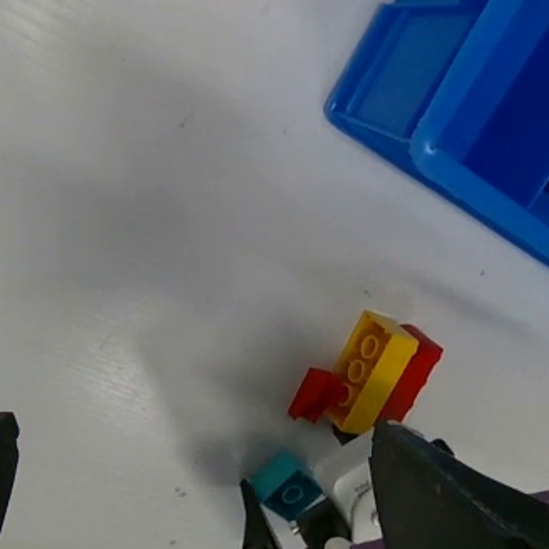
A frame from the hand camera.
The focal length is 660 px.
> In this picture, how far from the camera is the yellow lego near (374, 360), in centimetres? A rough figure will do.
The camera is separated from the yellow lego near (374, 360) by 36 centimetres.
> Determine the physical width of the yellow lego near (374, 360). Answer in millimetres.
The true width of the yellow lego near (374, 360) is 36 millimetres.
